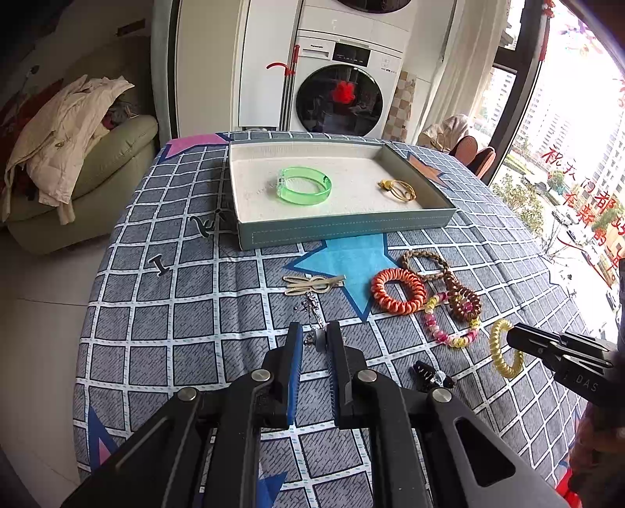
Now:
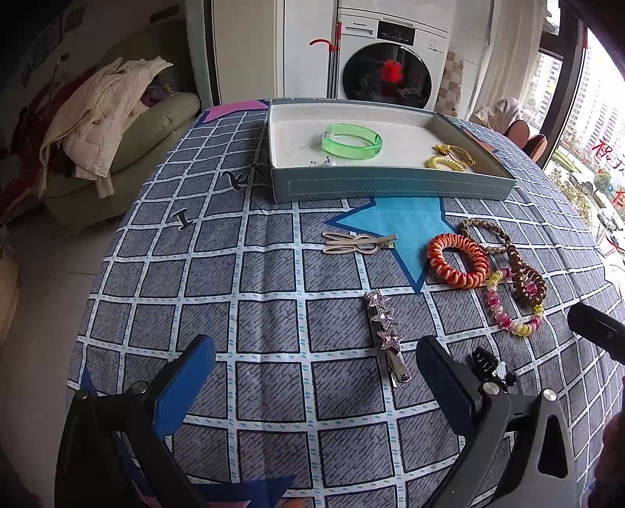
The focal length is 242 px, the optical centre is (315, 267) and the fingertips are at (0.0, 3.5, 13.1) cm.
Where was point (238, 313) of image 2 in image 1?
[222, 351]
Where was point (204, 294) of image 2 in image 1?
[191, 336]
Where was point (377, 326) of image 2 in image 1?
[333, 352]
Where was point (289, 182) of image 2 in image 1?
[252, 234]
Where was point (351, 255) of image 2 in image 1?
[308, 295]
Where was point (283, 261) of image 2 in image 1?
[253, 304]
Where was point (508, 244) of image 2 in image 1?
[446, 269]
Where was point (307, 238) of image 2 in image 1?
[270, 283]
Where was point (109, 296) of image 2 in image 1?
[102, 339]
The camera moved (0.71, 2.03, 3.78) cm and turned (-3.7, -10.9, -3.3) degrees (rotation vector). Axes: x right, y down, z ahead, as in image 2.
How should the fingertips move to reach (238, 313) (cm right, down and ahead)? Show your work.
In image 1: (222, 351)
Lens distortion: too large to triangulate
Depth by eye: about 14.1 cm
Right of the camera: about -4.7 cm
Down from the camera: about 2.9 cm
Offset = (right, down, depth) - fingertips = (-4.7, 2.9, 14.1) - (0.0, 3.5, 13.1) = (-4.7, -0.6, 1.0) cm
Between the fingers? maybe
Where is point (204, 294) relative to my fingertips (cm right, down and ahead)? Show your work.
In image 1: (191, 336)
Lens distortion: too large to triangulate
Depth by eye: about 15.0 cm
Right of the camera: about -7.4 cm
Down from the camera: about 1.8 cm
Offset = (right, down, depth) - fingertips = (-7.4, 1.8, 15.0) - (0.0, 3.5, 13.1) = (-7.4, -1.7, 1.9) cm
Between the fingers? no
